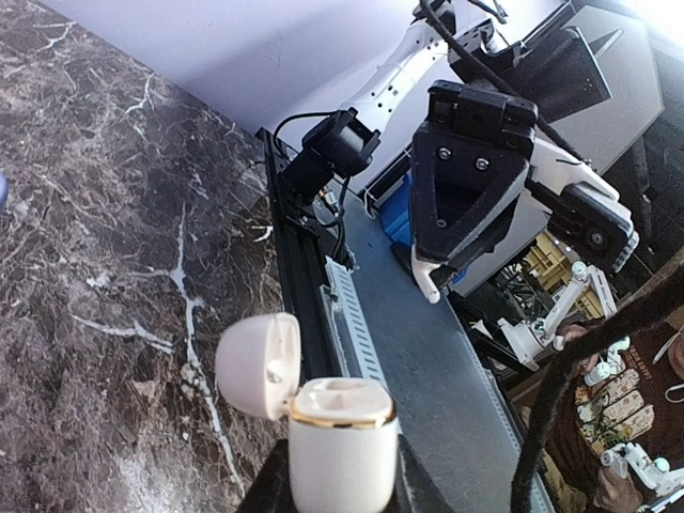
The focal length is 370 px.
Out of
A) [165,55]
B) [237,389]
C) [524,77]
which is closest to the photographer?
[237,389]

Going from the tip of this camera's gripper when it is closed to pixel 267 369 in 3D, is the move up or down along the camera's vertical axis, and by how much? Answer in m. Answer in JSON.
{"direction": "up", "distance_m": 0.033}

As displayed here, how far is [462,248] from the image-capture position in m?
0.160

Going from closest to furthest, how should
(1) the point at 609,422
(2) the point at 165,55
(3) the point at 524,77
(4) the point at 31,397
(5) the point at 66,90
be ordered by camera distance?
(4) the point at 31,397 → (3) the point at 524,77 → (5) the point at 66,90 → (2) the point at 165,55 → (1) the point at 609,422

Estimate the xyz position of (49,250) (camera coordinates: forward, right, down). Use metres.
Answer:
(0.190, -0.185, -0.005)

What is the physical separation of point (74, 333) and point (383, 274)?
49.3 cm

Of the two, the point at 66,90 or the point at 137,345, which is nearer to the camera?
the point at 137,345

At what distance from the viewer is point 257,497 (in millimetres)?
63

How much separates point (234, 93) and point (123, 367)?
0.578 meters

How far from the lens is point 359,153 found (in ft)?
1.580

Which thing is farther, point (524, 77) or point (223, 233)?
point (223, 233)

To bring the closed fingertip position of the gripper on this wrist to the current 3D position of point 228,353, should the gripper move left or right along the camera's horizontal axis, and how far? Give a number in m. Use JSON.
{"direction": "left", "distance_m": 0.023}

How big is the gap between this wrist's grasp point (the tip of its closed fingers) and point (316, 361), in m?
0.238

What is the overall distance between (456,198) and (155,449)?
216mm

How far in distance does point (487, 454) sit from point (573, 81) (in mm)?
462

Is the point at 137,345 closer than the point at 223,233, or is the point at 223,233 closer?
the point at 137,345

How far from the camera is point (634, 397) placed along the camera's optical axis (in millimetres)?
616

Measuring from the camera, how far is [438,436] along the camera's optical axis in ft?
1.238

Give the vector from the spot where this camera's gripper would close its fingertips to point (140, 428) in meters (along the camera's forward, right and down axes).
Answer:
(0.075, -0.108, 0.039)

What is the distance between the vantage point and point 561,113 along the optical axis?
21.8 cm

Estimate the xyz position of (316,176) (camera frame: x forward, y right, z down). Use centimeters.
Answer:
(51.7, -2.3, -11.6)

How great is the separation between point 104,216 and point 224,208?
0.514ft

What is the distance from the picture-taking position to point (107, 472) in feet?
0.444

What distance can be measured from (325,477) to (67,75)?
474 mm

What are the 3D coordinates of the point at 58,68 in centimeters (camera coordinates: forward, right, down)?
(30.4, -32.1, -22.1)

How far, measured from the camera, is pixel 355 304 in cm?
45.7

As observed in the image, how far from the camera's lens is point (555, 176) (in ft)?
0.608
